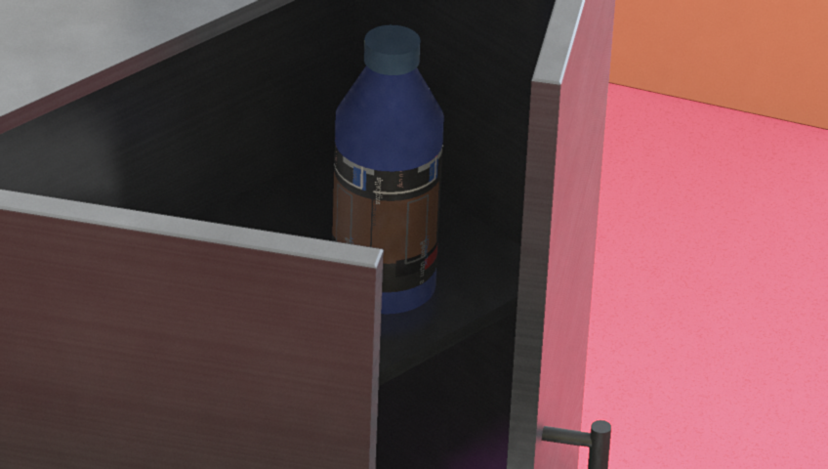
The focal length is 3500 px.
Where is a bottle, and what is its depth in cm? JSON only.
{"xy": [391, 167], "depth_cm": 190.6}
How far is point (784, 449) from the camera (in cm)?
329.0
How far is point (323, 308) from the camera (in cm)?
155.1
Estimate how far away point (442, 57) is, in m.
2.007
